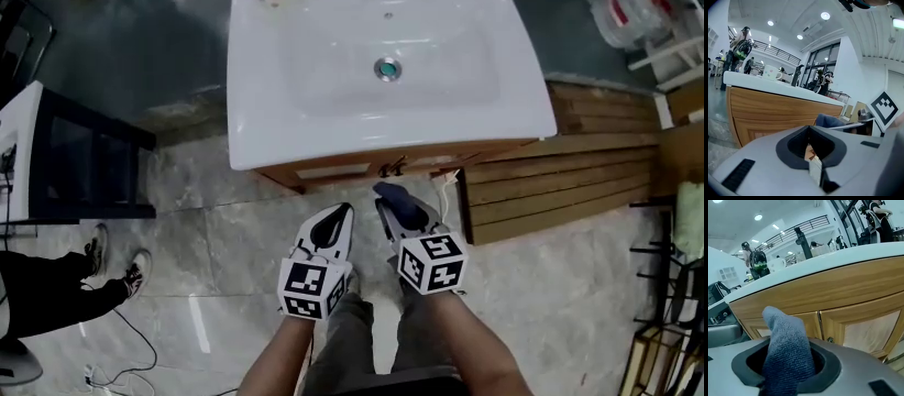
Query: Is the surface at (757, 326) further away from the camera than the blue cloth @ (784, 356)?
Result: yes
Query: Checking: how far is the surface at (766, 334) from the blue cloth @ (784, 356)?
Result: 22.7 centimetres
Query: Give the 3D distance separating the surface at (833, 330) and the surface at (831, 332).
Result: 0.8 centimetres
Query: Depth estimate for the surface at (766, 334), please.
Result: 22.8 centimetres
